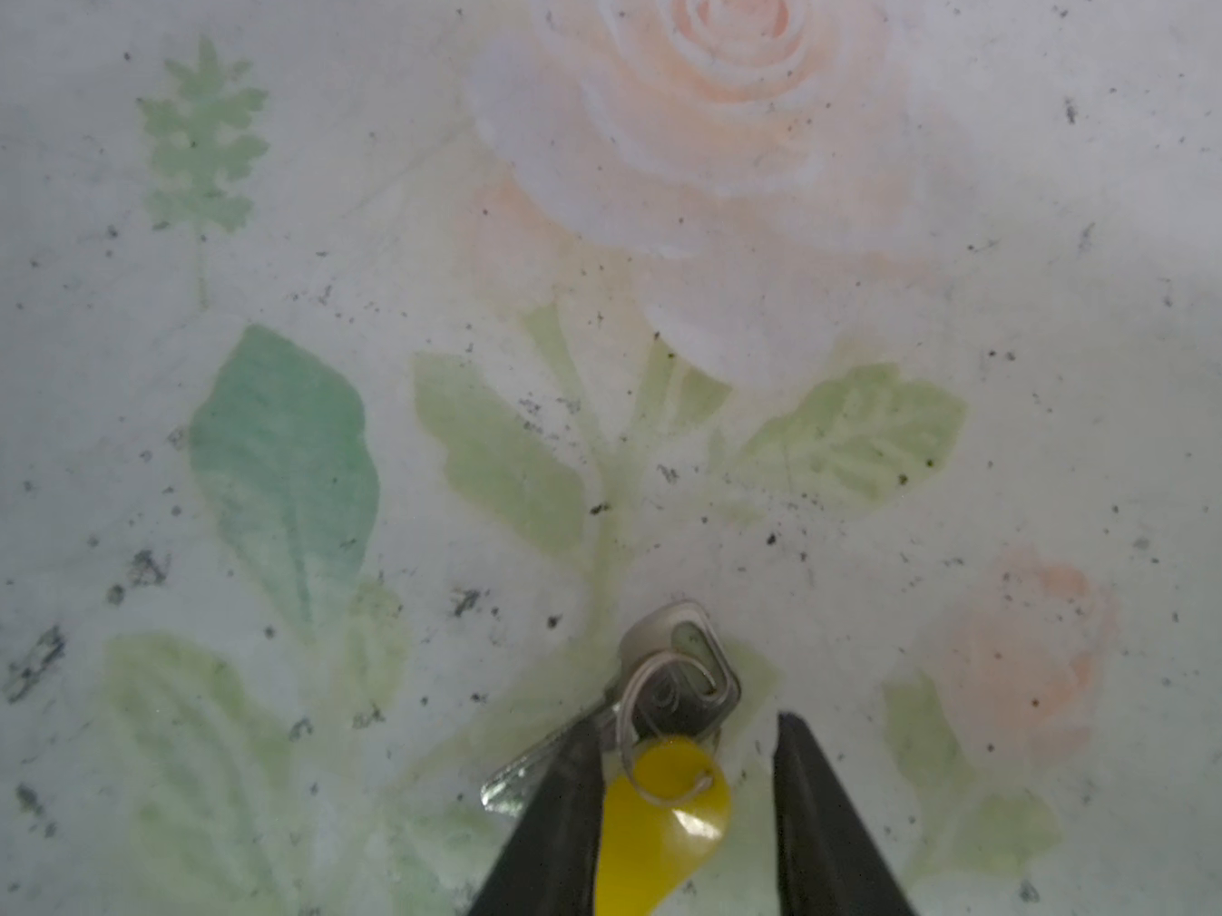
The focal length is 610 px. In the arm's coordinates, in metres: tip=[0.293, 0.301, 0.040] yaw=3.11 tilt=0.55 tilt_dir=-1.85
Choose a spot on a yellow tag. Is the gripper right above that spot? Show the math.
Yellow tag: at (662, 827)
Spot straight below the gripper: (657, 680)
Offset right in the image ≈ 0.000 m
Offset up in the image ≈ -0.021 m
Image right, in the arm's axes = (cos(yaw), sin(yaw)) = (cos(3.11), sin(3.11)) = (-1.000, 0.032)
Image up, in the arm's axes = (-sin(yaw), cos(yaw)) = (-0.032, -1.000)
Move = offset right × image right + offset up × image up = 0.000 × (-1.000, 0.032) + (-0.021) × (-0.032, -1.000) = (0.001, 0.021) m
New position = tip + move = (0.293, 0.301) + (0.001, 0.021) = (0.294, 0.322) m
Distance to move = √(0.001² + 0.021²) = 0.021 m
Lined up (within 0.02 m)? 0.021 ≥ 0.02, so no
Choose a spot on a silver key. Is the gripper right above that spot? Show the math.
Silver key: at (685, 657)
Spot straight below the gripper: (657, 680)
Offset right in the image ≈ 0.006 m
Offset up in the image ≈ 0.004 m
Image right, in the arm's axes = (cos(yaw), sin(yaw)) = (cos(3.11), sin(3.11)) = (-1.000, 0.032)
Image up, in the arm's axes = (-sin(yaw), cos(yaw)) = (-0.032, -1.000)
Move = offset right × image right + offset up × image up = 0.006 × (-1.000, 0.032) + 0.004 × (-0.032, -1.000) = (-0.006, -0.004) m
New position = tip + move = (0.293, 0.301) + (-0.006, -0.004) = (0.287, 0.297) m
Distance to move = √((-0.006)² + (-0.004)²) = 0.007 m
Lined up (within 0.02 m)? 0.007 < 0.02, so yes
